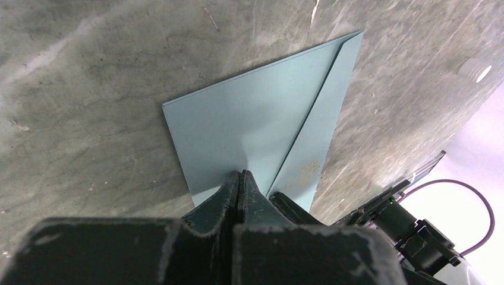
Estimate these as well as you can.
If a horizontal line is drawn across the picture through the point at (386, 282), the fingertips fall above it.
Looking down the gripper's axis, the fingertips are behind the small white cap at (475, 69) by 0.152 metres.
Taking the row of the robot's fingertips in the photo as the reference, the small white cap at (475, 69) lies above it.
